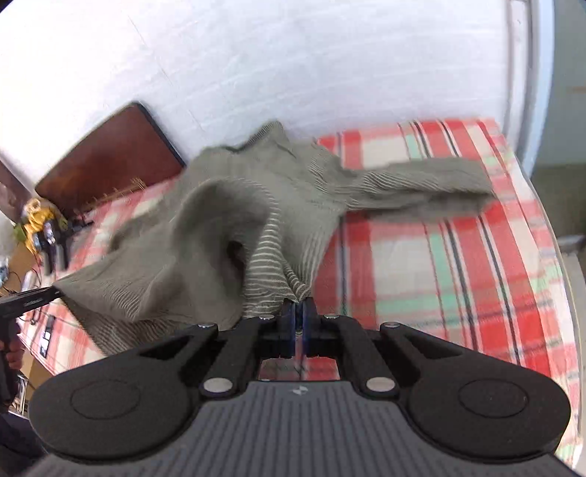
estimated depth of the spot at (445, 173): 31 centimetres
lens-to-spot at (393, 39) distance: 36 centimetres
range to the spot at (286, 106): 52 centimetres
point-to-point distance the spot at (151, 388)–the spot at (393, 39): 52 centimetres
range the spot at (199, 476) to the spot at (361, 274): 30 centimetres
